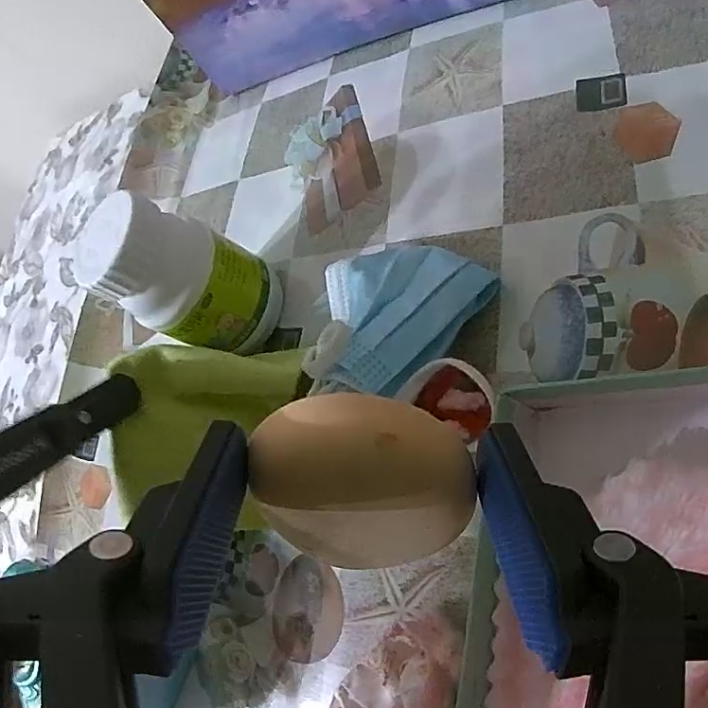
If a reach ended at the blue face mask instead of the bottle at (x=184, y=282), which way must the arm go to fix it, right or left?
left
If the bottle at (x=184, y=282) were packed so it is in the same image column as the blue face mask, would that mean pushing it left?
no
Is a leftward sweep from the image centre the one that risks meeting the cloth at (x=189, y=389)?
yes
In the picture, is moving to the cloth at (x=189, y=389) from the centre a move away from or towards the right edge?
away from
